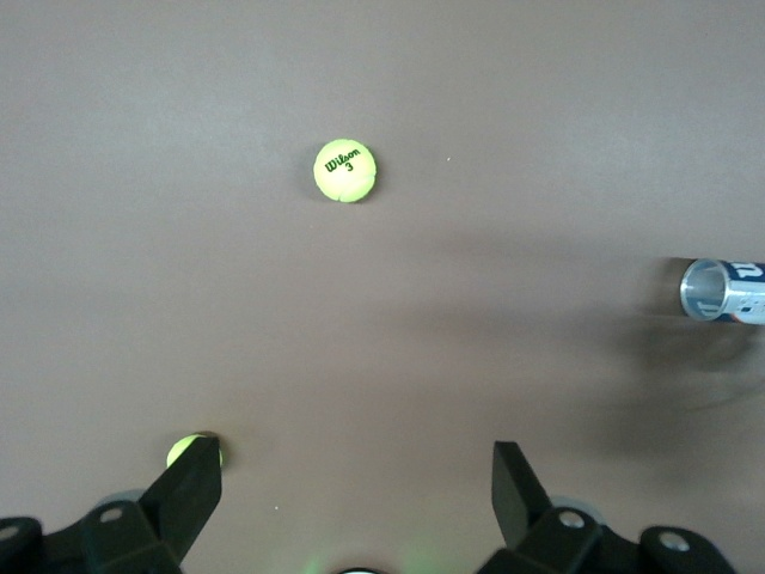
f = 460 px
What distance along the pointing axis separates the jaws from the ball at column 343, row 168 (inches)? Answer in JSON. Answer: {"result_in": 13.5}
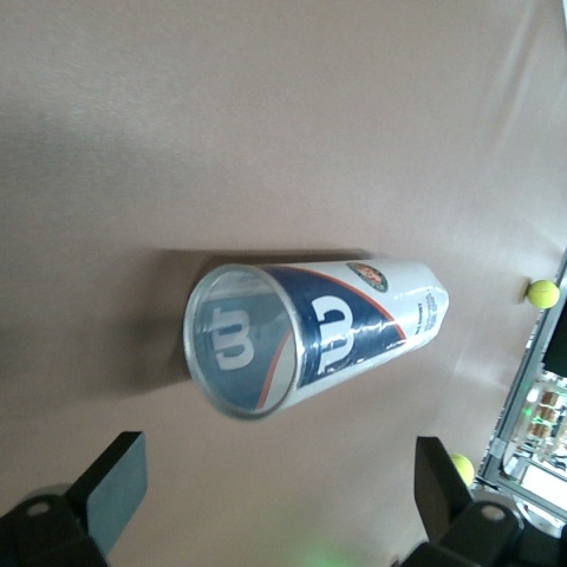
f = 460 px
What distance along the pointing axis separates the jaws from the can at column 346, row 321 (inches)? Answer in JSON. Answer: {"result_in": 3.1}
